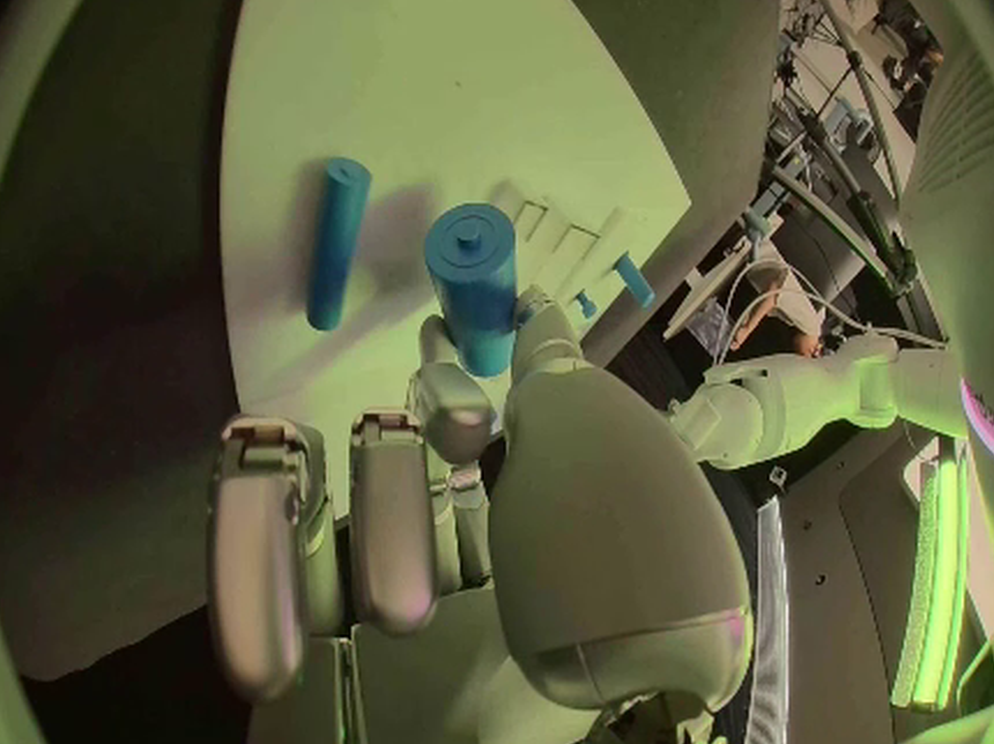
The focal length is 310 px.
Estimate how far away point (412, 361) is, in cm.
19.2
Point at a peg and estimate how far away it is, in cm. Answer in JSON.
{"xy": [334, 239], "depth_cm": 8.1}
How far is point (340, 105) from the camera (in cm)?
6.4
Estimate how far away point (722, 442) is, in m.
0.322
